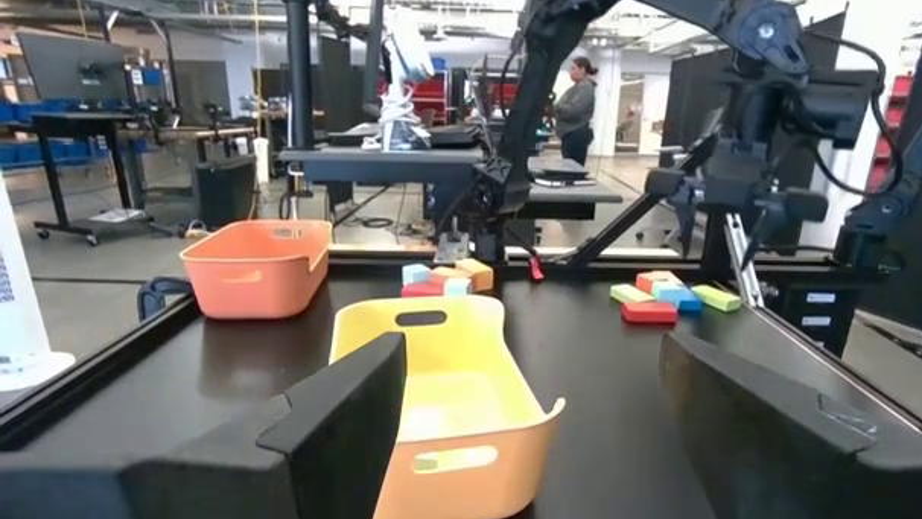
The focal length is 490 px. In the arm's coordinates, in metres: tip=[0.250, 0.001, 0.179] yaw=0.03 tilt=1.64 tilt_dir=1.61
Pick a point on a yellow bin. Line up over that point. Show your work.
Yellow bin: at (492, 433)
Where the gripper would land: below the picture
Gap right in the picture ~ -0.008 m
Gap up in the picture ~ 0.131 m
Picture right, in the arm's axes = (cos(yaw), sin(yaw)) = (cos(0.03), sin(0.03)) = (1.000, 0.030)
Picture up, in the arm's axes = (-sin(yaw), cos(yaw)) = (-0.030, 1.000)
Move = gap right * picture right + gap up * picture up = -0.008 * (1.000, 0.030) + 0.131 * (-0.030, 1.000) = (-0.012, 0.131) m
New position = tip + move = (0.250, 0.001) + (-0.012, 0.131) = (0.238, 0.132) m
Distance to move = sqrt((-0.012)**2 + 0.131**2) = 0.132 m
Already lined up (within 0.02 m)? 0.132 >= 0.02, so no
